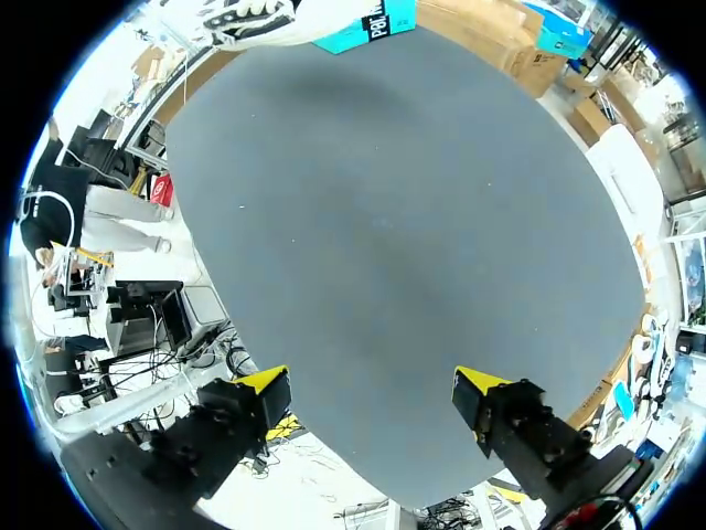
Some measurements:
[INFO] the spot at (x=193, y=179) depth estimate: 337 mm
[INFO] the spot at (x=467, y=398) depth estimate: 84 mm
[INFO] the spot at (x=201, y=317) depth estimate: 869 mm
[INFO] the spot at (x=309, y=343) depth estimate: 300 mm
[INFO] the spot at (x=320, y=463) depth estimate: 1080 mm
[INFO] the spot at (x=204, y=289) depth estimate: 993 mm
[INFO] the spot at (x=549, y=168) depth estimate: 259 mm
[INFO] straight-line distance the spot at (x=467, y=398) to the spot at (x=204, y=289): 1275 mm
